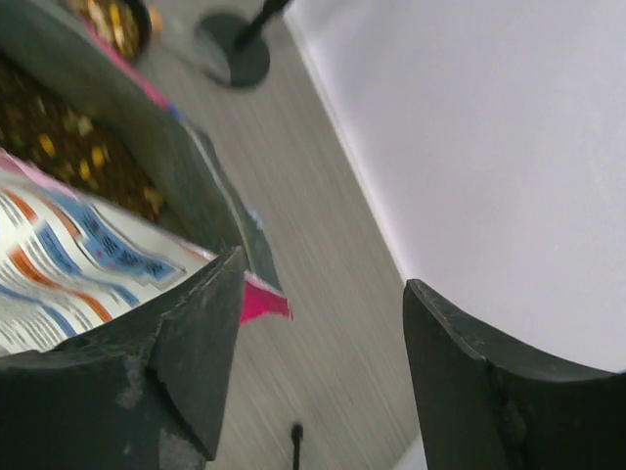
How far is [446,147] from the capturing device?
1.939 ft

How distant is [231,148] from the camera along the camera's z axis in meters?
0.56

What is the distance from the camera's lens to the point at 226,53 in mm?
560

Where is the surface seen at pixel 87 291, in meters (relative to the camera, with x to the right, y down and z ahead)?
(-0.132, 0.033, 0.251)

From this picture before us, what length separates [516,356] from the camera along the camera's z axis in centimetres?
7.7

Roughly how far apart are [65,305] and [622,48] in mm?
543

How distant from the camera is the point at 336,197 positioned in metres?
0.66

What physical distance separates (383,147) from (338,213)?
0.418 ft

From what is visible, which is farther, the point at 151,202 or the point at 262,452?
the point at 262,452

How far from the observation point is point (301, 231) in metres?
0.61

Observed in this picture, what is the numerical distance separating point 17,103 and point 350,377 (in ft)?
1.69

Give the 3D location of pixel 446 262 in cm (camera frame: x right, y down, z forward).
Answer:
(21.5, 4.5, 67.2)

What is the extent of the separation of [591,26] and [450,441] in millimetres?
496

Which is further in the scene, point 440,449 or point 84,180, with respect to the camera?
point 84,180

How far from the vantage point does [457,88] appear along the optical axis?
54.8 centimetres

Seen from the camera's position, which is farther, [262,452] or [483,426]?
[262,452]

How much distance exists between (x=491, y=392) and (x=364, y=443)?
618mm

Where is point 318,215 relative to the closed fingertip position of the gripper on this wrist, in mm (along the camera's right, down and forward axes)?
(6, -46, 484)

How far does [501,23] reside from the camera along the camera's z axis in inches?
18.91

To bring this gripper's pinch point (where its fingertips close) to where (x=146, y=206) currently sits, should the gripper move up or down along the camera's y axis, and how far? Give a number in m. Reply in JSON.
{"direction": "up", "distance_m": 0.040}

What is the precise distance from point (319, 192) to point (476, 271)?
0.27m

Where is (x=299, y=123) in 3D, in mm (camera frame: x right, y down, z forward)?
(-20, -168, 640)

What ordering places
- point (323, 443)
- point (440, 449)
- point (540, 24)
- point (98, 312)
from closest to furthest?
point (440, 449)
point (98, 312)
point (540, 24)
point (323, 443)

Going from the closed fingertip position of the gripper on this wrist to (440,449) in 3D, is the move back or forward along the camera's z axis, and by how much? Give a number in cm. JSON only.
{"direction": "back", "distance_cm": 4.8}

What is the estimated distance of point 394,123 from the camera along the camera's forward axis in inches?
24.98

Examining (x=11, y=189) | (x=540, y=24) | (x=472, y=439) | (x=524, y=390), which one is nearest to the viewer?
(x=524, y=390)

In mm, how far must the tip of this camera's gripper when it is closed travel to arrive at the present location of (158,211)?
230
